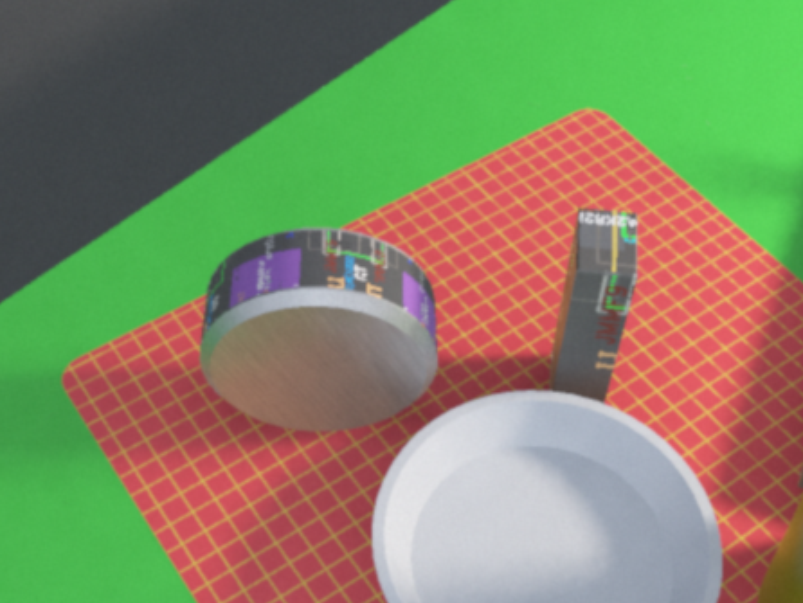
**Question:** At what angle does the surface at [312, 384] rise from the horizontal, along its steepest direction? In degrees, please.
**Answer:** 90

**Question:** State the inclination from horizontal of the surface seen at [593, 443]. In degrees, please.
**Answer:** 58

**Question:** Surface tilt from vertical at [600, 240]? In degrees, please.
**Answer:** 90

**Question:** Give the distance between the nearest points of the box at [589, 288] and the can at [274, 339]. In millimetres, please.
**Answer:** 45

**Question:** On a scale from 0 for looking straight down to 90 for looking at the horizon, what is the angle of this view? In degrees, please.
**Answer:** 39

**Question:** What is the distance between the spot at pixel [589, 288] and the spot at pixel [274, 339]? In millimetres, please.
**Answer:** 109

